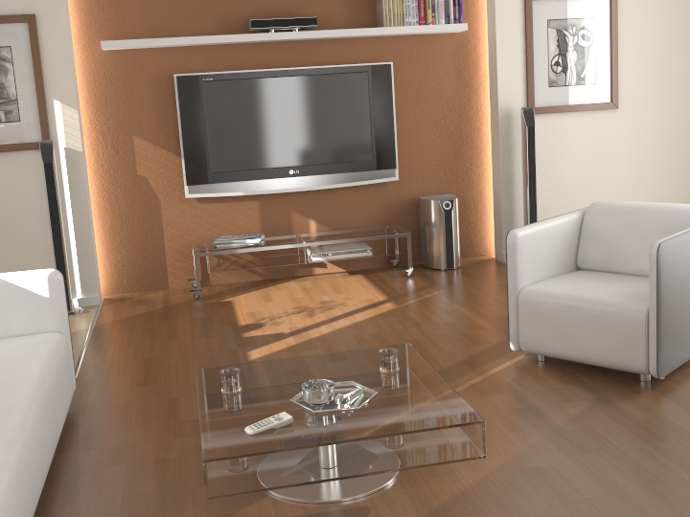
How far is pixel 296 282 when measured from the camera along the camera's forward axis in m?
6.25

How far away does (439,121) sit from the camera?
21.3 ft

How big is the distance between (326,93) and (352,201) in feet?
2.77

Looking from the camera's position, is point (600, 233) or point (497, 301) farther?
point (497, 301)

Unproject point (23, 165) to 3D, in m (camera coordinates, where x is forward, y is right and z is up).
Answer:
(5.71, -2.16, 0.63)

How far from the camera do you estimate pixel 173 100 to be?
6071 mm

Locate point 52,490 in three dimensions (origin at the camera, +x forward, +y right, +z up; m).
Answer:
(3.13, -1.07, -0.85)

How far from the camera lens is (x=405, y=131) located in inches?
254

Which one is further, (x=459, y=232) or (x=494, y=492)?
(x=459, y=232)

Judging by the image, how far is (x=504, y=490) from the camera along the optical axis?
9.54 feet

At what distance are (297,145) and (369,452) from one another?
3696 millimetres

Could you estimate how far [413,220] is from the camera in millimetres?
6589

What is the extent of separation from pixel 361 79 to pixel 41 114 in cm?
225

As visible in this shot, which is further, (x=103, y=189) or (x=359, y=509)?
(x=103, y=189)

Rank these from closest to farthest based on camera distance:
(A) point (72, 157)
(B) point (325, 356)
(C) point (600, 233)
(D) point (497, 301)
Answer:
(B) point (325, 356) < (C) point (600, 233) < (D) point (497, 301) < (A) point (72, 157)

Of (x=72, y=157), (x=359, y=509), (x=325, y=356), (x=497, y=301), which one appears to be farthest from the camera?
(x=72, y=157)

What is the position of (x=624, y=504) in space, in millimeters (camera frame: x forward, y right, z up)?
(2770, 904, -795)

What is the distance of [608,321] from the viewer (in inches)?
149

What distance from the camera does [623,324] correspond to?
3.74m

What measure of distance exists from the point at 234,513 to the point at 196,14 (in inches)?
162

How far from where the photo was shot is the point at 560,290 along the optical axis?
4.00 meters

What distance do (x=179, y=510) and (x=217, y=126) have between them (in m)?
3.65

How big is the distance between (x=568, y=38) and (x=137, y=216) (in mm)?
3451
